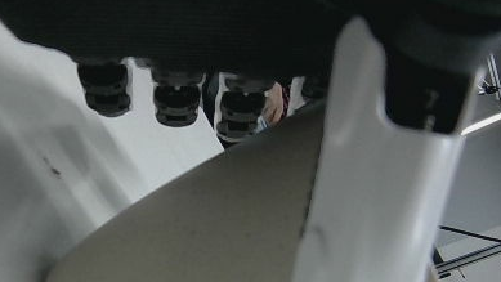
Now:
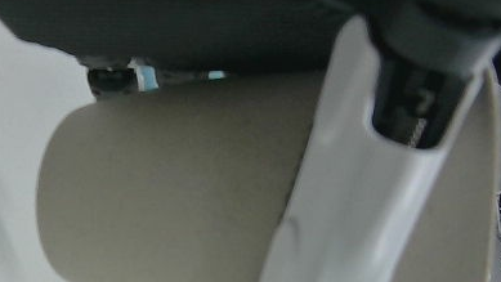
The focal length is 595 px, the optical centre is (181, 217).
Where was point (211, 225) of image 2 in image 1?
moved
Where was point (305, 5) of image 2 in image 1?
on the gripper
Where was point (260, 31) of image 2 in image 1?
on the gripper
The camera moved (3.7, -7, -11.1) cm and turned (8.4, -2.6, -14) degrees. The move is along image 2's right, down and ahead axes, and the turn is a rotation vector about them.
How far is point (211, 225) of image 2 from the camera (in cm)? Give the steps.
Match in image 1: it moved, so can't triangulate
Depth ≈ 11.1 cm
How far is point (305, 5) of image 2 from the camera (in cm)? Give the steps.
Match in image 1: it moves with the camera, so can't triangulate
Depth ≈ 7.7 cm
